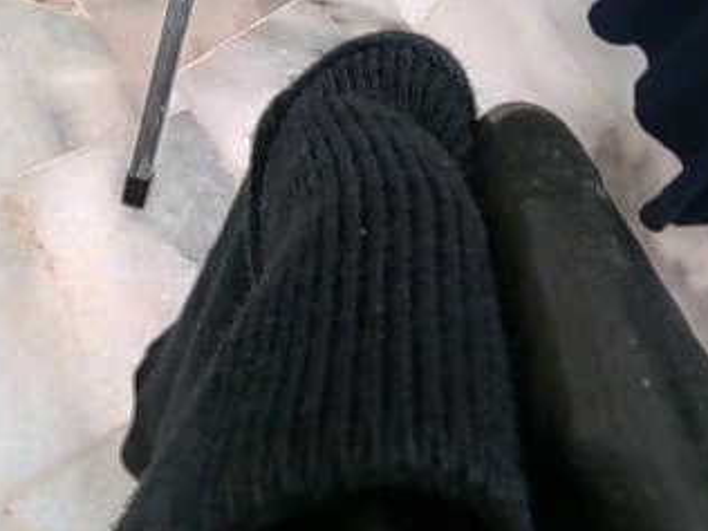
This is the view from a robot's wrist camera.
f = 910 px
Pick the nearer of the point at (366, 446) and the point at (496, 70). the point at (366, 446)
Pick the nearer of the point at (25, 281) and the point at (339, 178). the point at (339, 178)
Pick the nearer of the point at (122, 54) and the point at (25, 386). the point at (25, 386)
Find the distance between the point at (189, 193) and the camera. 92.5 cm
Please estimate how far the point at (122, 54) lies from the point at (339, 178). 96.1 cm
